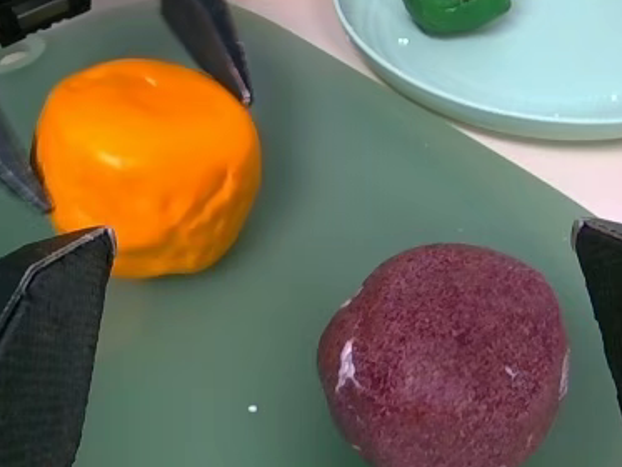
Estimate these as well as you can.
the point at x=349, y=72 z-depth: 29.0 centimetres.
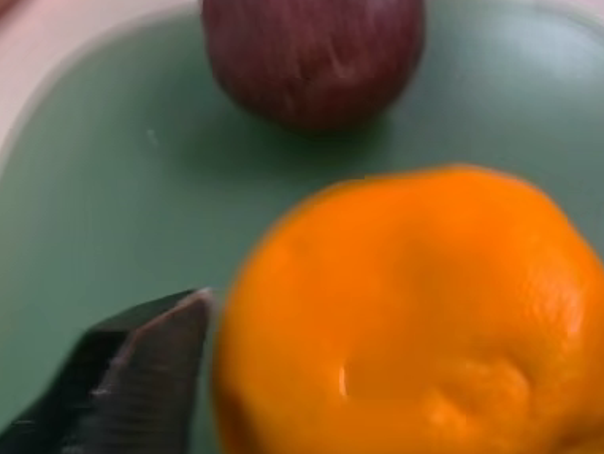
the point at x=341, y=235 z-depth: 9.1 centimetres.
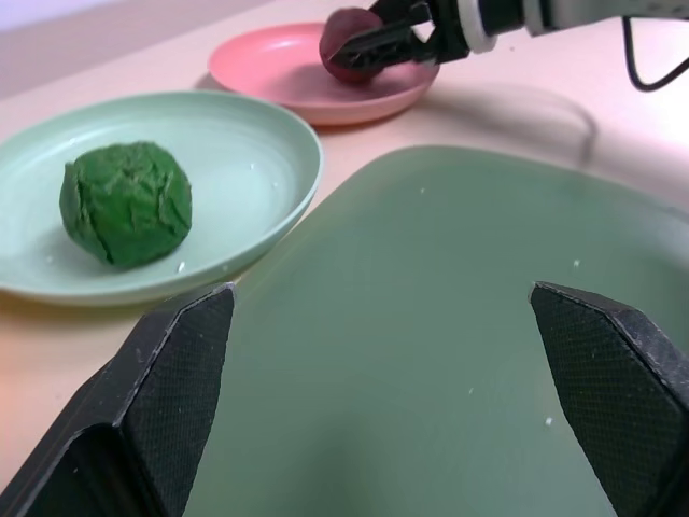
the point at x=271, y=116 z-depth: 29.3 centimetres.
